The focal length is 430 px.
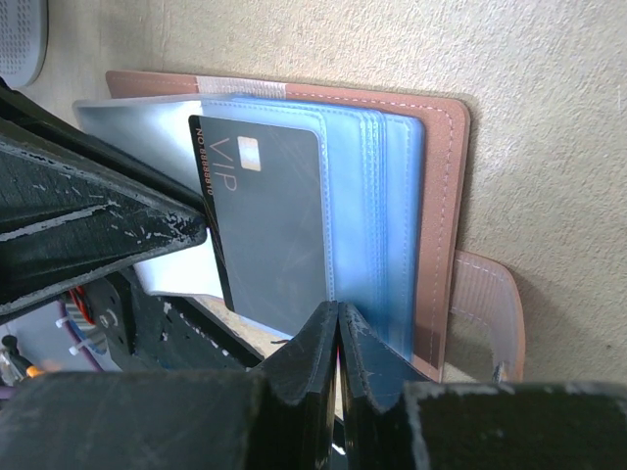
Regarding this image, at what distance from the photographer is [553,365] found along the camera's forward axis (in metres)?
0.112

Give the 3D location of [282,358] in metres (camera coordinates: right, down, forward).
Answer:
(-0.006, 0.026, 0.090)

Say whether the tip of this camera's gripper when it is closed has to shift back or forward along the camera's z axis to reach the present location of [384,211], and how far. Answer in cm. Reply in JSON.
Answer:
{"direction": "back", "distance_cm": 2.7}

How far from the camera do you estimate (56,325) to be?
459 mm

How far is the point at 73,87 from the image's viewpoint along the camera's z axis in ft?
0.771

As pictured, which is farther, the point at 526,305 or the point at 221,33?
the point at 221,33

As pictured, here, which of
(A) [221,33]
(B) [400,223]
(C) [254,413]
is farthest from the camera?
(A) [221,33]

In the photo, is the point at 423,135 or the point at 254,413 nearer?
the point at 254,413

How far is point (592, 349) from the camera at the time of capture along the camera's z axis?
103 mm

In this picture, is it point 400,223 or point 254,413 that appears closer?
point 254,413

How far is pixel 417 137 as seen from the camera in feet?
0.350

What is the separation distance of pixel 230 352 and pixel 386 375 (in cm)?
16.9

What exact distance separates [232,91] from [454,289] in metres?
0.100

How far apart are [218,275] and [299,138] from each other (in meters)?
0.077

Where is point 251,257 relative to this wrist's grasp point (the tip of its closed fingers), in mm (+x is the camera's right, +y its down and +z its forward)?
(-32, -20, 16)

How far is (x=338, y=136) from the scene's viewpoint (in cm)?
12.0

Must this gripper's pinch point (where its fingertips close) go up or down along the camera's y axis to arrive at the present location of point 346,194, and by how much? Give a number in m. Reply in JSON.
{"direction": "up", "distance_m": 0.040}

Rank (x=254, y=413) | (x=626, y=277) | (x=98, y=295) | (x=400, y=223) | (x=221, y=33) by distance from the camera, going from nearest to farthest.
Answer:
(x=254, y=413), (x=626, y=277), (x=400, y=223), (x=221, y=33), (x=98, y=295)

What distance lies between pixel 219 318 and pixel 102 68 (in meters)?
0.135

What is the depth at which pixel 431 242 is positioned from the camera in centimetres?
11.7

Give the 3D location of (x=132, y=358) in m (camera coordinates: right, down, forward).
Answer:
(-0.135, 0.093, 0.327)

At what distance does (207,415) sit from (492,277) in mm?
98

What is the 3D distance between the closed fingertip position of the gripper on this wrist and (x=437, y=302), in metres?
0.038

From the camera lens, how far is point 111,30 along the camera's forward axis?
0.623 feet

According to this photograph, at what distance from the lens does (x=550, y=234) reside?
9.9 cm

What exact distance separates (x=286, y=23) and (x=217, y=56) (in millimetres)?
36

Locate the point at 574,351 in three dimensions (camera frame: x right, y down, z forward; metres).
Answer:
(0.069, 0.030, 0.106)
